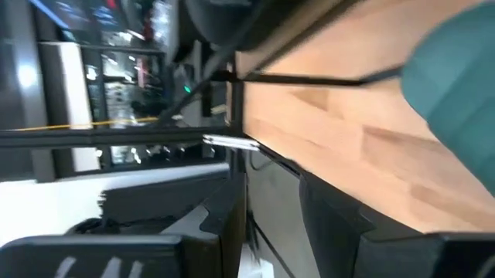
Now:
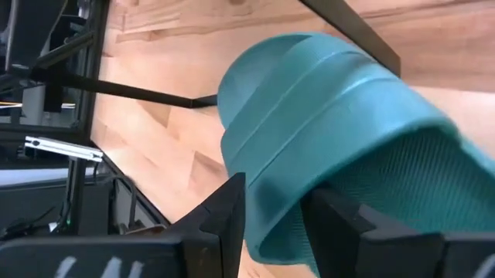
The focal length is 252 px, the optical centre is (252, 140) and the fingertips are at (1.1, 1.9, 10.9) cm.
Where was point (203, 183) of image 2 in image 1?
[379, 153]
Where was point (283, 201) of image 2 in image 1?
out of view
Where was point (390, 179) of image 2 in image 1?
out of view
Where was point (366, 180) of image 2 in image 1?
out of view
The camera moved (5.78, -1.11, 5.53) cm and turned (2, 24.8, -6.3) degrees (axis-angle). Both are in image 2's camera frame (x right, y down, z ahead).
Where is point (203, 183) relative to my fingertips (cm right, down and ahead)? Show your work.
In image 1: (379, 153)
Lens distortion: small
Corrected for the turn = (379, 153) rotated by (-2, -24.8, 6.3) degrees = (259, 167)
Parallax in x = 259 - 203 = 56 px
Pixels from centre = 259 - 252 = 7 px
Depth = (focal length * move right - pixels from centre * move ahead) / parallax = (252 * 5.78 - 7 * 5.53) / 56 = (1456.56 - 38.71) / 56 = 1417.85 / 56 = 25.3 cm
Right of the camera = (x - centre x) * depth / focal length = (203 - 252) * 25.3 / 252 = -4.9 cm
Down from the camera = (y - centre y) * depth / focal length = (183 - 140) * 25.3 / 252 = 4.3 cm
Offset = (right, down, depth) - fingertips = (-4.9, 4.3, 25.3) - (1.1, 1.9, 10.9) = (-6.0, 2.4, 14.4) cm
Between the fingers? no
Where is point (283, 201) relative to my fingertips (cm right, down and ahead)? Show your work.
In image 1: out of view, so can't triangulate
Estimated depth ≈ 9.5 cm
Right of the camera = (x - centre x) * depth / focal length = (283 - 252) * 9.5 / 252 = 1.2 cm
Down from the camera = (y - centre y) * depth / focal length = (201 - 140) * 9.5 / 252 = 2.3 cm
Offset = (right, down, depth) - fingertips = (1.2, 2.3, 9.5) - (1.1, 1.9, 10.9) = (0.1, 0.4, -1.4) cm
Between the fingers? yes
